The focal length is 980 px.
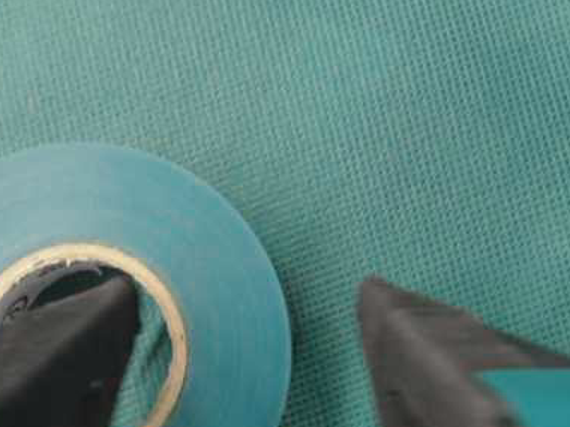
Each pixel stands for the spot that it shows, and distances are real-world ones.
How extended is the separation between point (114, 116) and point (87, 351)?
6.9 cm

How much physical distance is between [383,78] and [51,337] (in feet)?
0.303

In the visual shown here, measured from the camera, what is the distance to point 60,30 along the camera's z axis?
188 mm

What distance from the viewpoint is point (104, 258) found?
6.40 inches

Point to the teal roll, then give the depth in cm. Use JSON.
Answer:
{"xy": [216, 274], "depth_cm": 16.2}

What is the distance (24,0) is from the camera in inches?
7.43

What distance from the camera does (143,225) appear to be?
0.163 meters

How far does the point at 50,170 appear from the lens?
16.6 cm

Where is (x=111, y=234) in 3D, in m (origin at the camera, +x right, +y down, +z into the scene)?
(-0.029, 0.004, 0.163)

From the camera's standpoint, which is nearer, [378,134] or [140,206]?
[140,206]

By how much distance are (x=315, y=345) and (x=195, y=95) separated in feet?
0.172

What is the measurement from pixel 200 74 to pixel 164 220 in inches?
1.43

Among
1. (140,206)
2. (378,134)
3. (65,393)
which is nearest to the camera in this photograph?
(65,393)

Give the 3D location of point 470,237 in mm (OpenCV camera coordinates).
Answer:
(35, 4, 182)

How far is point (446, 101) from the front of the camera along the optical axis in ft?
0.609

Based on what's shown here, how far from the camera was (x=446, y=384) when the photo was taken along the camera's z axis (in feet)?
0.334

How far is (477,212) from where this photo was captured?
182mm

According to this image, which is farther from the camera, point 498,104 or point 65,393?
point 498,104
